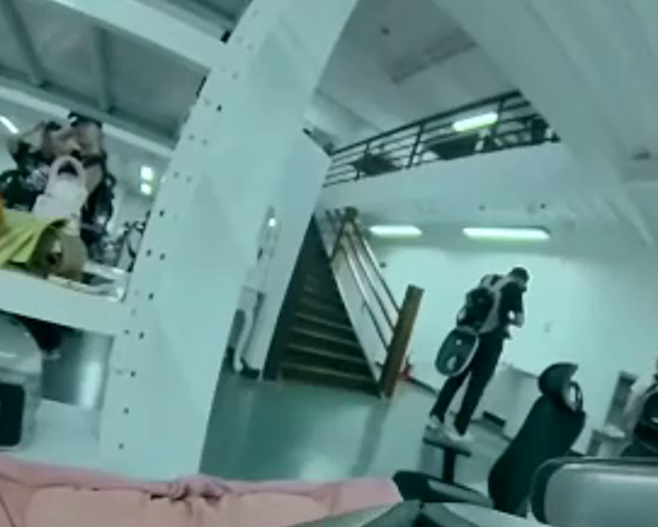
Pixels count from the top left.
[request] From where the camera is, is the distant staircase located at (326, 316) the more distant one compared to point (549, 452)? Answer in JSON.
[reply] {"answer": true}
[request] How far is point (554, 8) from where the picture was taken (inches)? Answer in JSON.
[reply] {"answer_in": 60.0}
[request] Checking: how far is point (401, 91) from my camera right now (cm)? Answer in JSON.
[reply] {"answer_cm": 431.7}
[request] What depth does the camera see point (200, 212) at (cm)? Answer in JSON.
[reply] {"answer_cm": 102.1}
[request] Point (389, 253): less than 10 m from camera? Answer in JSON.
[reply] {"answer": true}
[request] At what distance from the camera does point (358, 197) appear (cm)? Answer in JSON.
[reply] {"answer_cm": 519.5}
